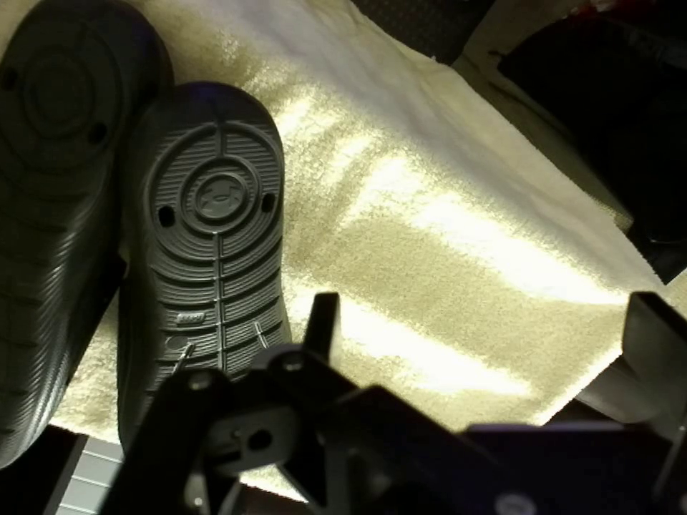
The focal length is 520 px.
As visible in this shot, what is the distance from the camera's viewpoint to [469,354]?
1.381 ft

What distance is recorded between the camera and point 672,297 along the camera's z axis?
33.51 inches

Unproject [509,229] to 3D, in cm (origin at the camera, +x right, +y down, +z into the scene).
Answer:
(11.8, -2.0, 36.4)

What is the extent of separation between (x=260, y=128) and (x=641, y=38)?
27.70 inches

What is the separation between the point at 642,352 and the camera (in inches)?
5.67

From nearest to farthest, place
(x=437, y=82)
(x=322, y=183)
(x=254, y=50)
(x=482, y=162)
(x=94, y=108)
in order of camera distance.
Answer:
1. (x=94, y=108)
2. (x=254, y=50)
3. (x=322, y=183)
4. (x=482, y=162)
5. (x=437, y=82)

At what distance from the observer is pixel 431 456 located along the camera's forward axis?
0.080m

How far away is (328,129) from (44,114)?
0.147 m

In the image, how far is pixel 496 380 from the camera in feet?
1.423

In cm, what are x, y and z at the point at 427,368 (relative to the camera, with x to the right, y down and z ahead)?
(7.0, 9.1, 42.7)

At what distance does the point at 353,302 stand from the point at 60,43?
23.4 cm

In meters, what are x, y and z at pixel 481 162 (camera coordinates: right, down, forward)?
(0.107, -0.074, 0.401)

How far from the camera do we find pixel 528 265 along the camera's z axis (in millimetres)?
380

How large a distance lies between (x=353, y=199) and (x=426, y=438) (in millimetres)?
276

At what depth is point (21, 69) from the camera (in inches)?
10.56

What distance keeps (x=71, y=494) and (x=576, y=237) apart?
1142 millimetres

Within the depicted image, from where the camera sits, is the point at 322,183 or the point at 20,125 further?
the point at 322,183

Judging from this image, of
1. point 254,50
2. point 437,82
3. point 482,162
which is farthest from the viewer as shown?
point 437,82

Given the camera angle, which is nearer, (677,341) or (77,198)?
(677,341)

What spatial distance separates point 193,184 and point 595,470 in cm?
22.6

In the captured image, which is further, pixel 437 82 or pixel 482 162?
pixel 437 82

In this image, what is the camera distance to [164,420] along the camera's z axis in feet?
0.323

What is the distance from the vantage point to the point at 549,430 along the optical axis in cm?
9.4
